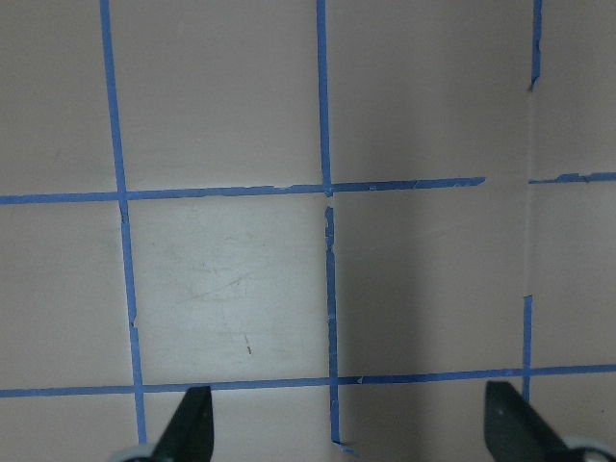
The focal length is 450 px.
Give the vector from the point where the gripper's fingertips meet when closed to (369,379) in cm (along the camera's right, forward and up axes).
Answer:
(6.0, 39.6, -12.6)

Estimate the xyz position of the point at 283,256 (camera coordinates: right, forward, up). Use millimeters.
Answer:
(-33, 535, -28)

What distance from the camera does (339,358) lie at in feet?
1.812

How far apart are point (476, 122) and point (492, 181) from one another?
0.071 metres

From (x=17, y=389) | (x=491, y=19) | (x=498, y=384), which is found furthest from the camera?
(x=17, y=389)

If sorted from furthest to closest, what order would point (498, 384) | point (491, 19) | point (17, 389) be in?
point (17, 389) > point (491, 19) > point (498, 384)

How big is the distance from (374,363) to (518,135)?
0.322 m

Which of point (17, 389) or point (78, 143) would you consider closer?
point (78, 143)

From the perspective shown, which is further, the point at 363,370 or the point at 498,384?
the point at 363,370

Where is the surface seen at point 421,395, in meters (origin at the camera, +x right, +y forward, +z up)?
(0.138, 0.560, -0.204)

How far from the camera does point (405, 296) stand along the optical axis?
54.4 centimetres

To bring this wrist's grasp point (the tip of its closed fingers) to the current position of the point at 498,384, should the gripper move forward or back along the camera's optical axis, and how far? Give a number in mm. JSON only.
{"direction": "back", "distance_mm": 21}

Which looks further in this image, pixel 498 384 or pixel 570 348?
pixel 570 348

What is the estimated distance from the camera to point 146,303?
54.0cm

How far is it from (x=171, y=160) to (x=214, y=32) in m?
0.152

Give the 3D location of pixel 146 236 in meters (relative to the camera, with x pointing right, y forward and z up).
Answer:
(-0.194, 0.529, -0.004)

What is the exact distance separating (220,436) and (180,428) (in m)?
0.495

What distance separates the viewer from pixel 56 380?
55.0 cm

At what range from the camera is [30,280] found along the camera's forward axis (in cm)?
53.4

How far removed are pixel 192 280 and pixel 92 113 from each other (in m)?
0.223

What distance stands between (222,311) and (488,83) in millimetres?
412

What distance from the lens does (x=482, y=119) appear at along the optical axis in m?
0.519

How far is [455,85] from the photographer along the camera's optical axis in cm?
51.3

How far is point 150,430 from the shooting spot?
0.561 meters

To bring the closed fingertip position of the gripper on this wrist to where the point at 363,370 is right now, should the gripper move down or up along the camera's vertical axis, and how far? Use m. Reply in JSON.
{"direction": "down", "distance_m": 0.113}

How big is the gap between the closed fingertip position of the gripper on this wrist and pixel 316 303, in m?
0.384

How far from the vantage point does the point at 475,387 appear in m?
0.560
